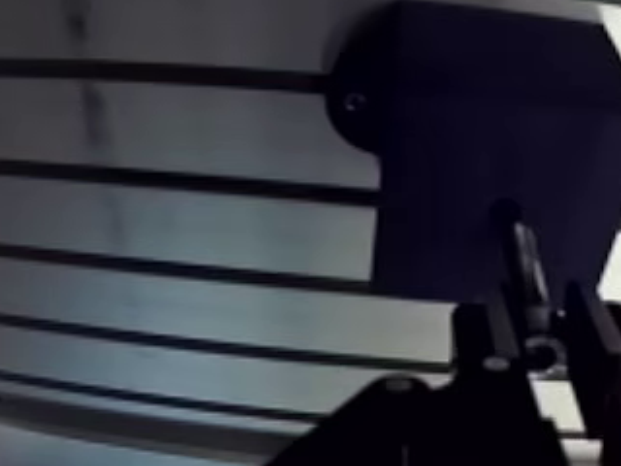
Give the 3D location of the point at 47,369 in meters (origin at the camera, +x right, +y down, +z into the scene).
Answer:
(-0.151, 0.077, 0.402)

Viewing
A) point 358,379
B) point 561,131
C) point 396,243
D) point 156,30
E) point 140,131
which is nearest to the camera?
point 561,131

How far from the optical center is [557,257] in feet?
0.723

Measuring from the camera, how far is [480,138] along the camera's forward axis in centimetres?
20.0

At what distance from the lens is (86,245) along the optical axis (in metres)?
0.339

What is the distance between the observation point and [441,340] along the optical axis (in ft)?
1.150

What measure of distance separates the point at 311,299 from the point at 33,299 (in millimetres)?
147

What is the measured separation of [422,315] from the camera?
13.45 inches

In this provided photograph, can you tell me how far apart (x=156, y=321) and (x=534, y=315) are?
0.776 feet

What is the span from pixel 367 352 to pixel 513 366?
231 mm

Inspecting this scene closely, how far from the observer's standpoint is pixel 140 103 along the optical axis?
0.944 ft

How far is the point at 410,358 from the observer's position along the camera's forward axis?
1.180ft

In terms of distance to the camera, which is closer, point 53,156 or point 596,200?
point 596,200

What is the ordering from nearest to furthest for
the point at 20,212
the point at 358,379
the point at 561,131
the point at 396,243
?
the point at 561,131 < the point at 396,243 < the point at 20,212 < the point at 358,379

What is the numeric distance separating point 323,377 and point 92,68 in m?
0.191

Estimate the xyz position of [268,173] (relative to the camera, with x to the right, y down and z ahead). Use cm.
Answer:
(-1.7, -2.4, 30.1)

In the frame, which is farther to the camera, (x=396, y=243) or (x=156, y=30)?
(x=156, y=30)

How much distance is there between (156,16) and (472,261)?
0.471ft

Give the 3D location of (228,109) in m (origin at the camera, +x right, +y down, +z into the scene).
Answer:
(-0.032, -0.047, 0.285)

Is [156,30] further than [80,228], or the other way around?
[80,228]

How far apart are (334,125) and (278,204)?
5.5cm

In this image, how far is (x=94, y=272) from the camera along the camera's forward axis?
1.145 ft

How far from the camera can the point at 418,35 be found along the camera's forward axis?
8.78 inches
